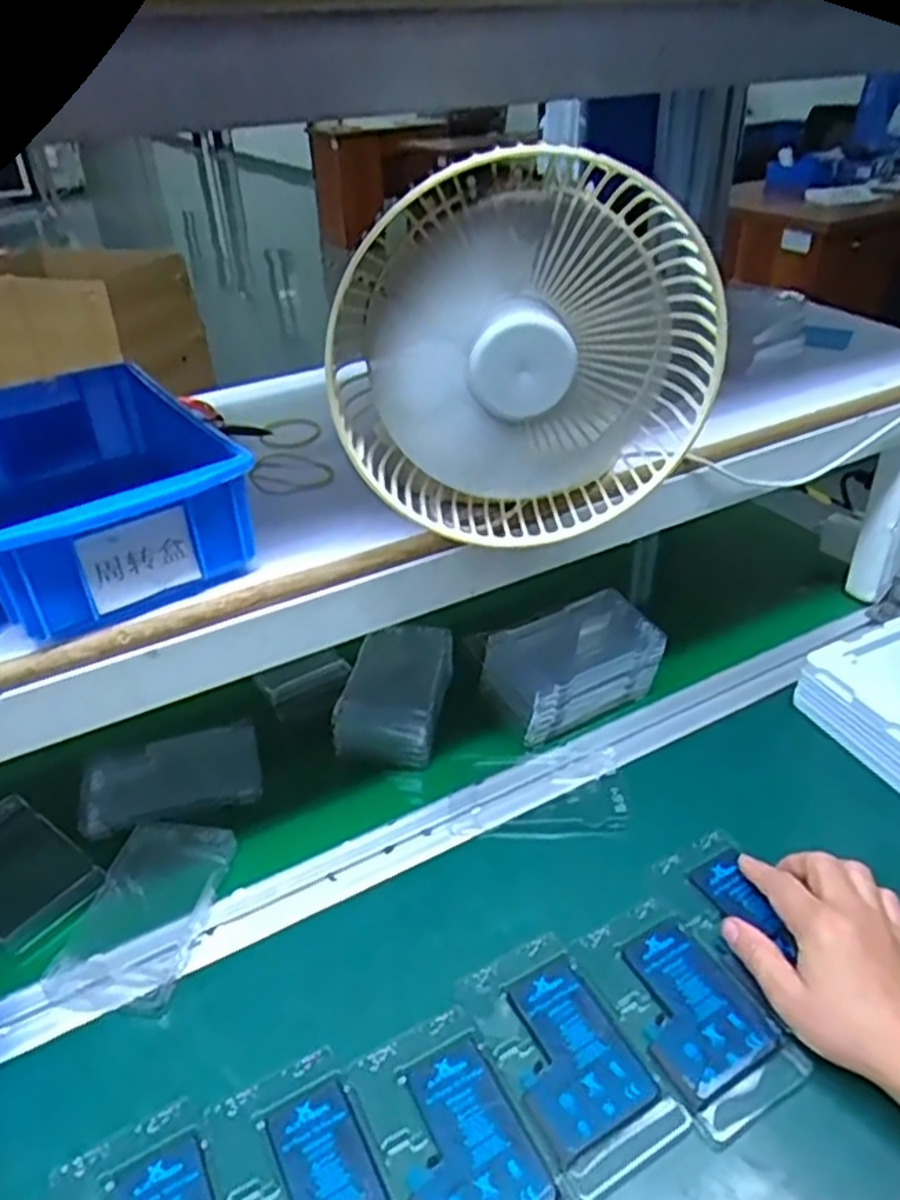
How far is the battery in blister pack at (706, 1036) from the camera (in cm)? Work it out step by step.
Endpoints: (611, 921), (769, 1109)
True size: about 14.3 cm
Apparent size = sqrt((769 - 611)^2 + (1109 - 921)^2) = 246 px
Focal length: about 820 px
Distance from the camera = focal length * true size / apparent size = 820 * 14.3 / 246 = 47.7 cm
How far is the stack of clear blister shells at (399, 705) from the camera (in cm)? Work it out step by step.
Endpoints: (395, 626), (395, 769)
True size: about 11.7 cm
Apparent size = 769 - 626 = 143 px
Distance from the camera = focal length * true size / apparent size = 820 * 11.7 / 143 = 67.1 cm
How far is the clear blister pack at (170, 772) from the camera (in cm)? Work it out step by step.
Endpoints: (79, 802), (260, 759)
True size: about 14.2 cm
Apparent size = sqrt((260 - 79)^2 + (802 - 759)^2) = 186 px
Distance from the camera = focal length * true size / apparent size = 820 * 14.2 / 186 = 62.6 cm
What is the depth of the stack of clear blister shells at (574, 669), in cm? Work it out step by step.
Endpoints: (490, 703), (657, 626)
True size: about 15.0 cm
Apparent size = sqrt((657 - 490)^2 + (703 - 626)^2) = 184 px
Distance from the camera = focal length * true size / apparent size = 820 * 15.0 / 184 = 66.8 cm
